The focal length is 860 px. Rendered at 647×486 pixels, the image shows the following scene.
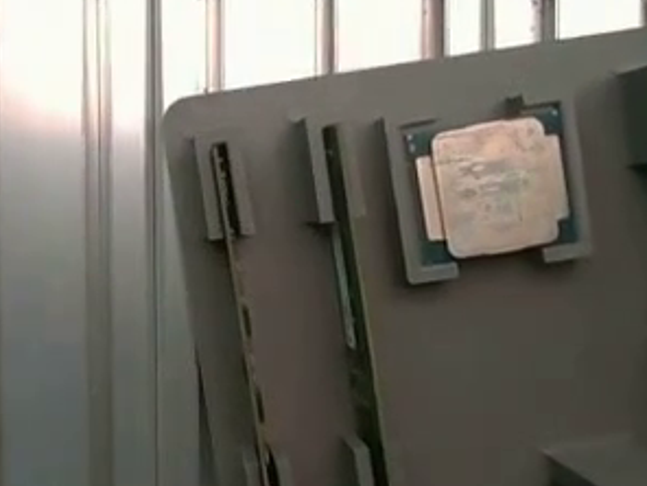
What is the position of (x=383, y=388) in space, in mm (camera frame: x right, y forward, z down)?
(20, 308, 51)

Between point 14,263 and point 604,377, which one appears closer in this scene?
point 14,263

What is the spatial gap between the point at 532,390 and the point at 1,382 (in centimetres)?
18.8

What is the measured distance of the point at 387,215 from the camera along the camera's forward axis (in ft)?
1.001

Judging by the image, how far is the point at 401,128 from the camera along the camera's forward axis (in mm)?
297

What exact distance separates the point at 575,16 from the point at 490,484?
0.555ft

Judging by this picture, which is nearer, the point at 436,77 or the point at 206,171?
the point at 206,171

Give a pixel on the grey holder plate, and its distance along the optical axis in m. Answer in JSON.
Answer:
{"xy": [471, 438], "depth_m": 0.315}

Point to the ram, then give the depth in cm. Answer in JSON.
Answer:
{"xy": [245, 349], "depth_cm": 28.1}

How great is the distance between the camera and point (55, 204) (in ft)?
0.958

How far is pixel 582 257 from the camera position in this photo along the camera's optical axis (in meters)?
0.320

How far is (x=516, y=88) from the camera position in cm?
31.5

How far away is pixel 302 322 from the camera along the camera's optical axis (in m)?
0.302

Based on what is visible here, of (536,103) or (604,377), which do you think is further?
(604,377)

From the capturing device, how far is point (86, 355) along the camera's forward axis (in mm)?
295

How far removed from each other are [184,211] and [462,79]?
0.351ft

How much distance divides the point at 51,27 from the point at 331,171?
0.110 m

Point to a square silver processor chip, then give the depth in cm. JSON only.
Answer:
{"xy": [497, 191], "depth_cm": 30.0}

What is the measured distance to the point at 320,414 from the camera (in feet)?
0.997

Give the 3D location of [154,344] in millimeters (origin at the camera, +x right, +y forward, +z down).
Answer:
(-60, 300, 36)
